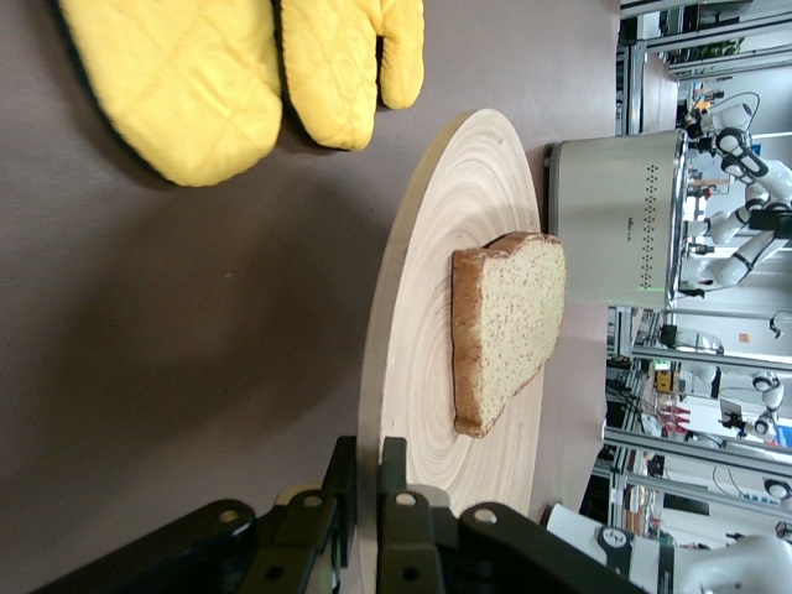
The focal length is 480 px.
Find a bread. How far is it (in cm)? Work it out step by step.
Location: (507, 284)
Edge pixels: (508, 234), (508, 402)
Size in pixels = 402 − 234 = 168 px
Physical size ≈ 9.1 cm
Depth = focal length × physical size / size in pixels = 480 × 9.1 / 168 = 26.0 cm
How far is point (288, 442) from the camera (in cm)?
28.0
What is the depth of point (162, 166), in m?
0.19
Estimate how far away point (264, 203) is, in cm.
25.0
